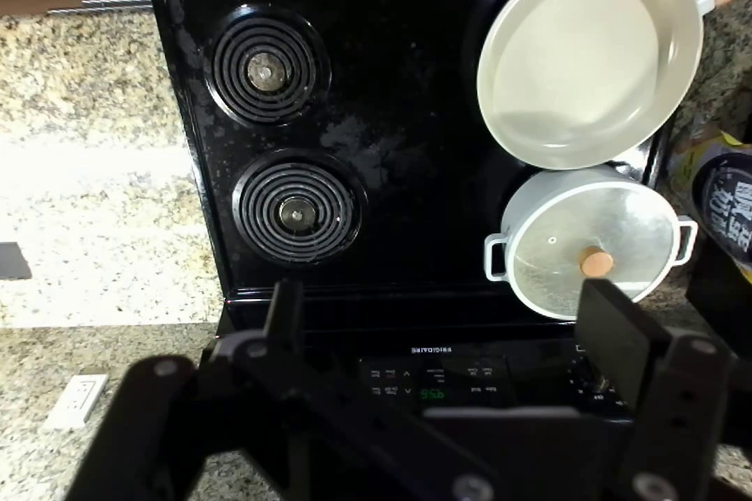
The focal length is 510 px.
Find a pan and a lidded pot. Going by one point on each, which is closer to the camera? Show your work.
Pan: at (579, 69), depth: about 64.0 cm
Lidded pot: at (568, 230), depth: about 70.5 cm
Comparison: 64.0 < 70.5
Closer: pan
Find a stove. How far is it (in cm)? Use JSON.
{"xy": [402, 195], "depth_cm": 73.6}
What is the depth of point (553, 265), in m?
0.731
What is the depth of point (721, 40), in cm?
70.0
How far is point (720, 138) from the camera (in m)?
0.712
